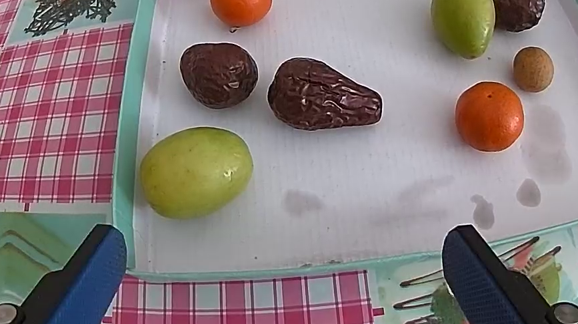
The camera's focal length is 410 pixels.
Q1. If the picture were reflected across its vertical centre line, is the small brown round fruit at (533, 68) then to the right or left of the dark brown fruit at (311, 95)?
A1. Left

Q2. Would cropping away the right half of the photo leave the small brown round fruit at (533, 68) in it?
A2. No

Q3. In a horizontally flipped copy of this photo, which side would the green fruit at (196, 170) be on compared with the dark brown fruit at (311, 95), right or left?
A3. Right

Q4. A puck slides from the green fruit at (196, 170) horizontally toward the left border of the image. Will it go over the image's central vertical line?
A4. No

